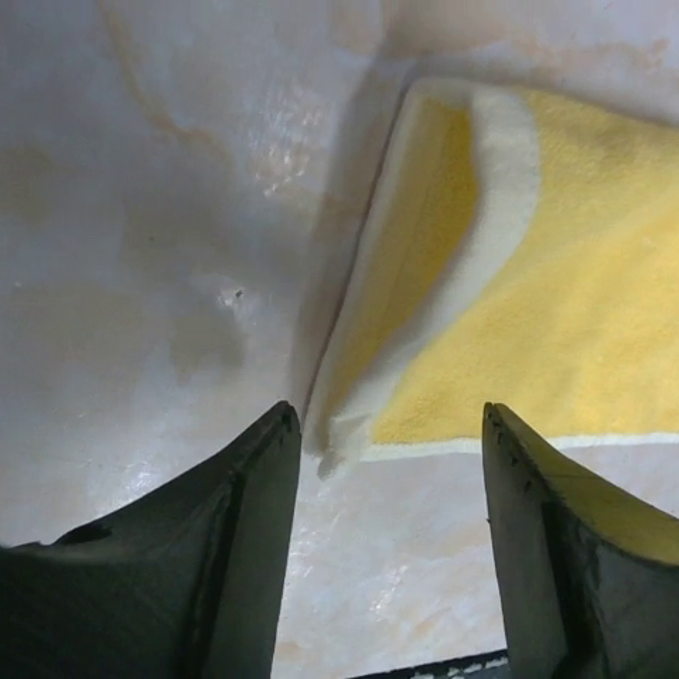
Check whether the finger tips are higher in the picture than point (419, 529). Yes.
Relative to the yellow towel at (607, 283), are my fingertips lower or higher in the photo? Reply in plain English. The fingertips are lower in the photo.
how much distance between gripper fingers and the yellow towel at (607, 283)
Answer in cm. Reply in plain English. The fingertips are 9.8 cm from the yellow towel at (607, 283).
